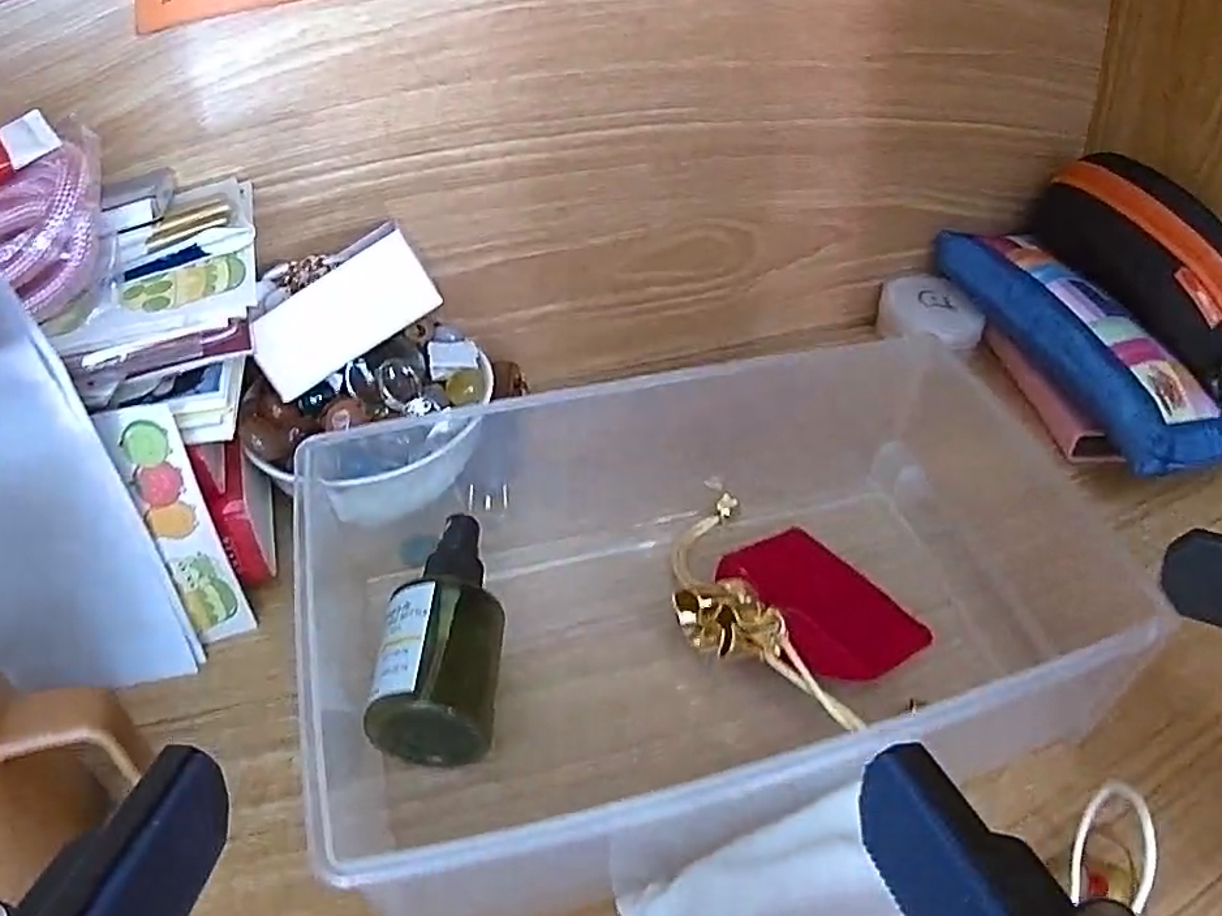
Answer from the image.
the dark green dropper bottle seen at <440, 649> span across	4 cm
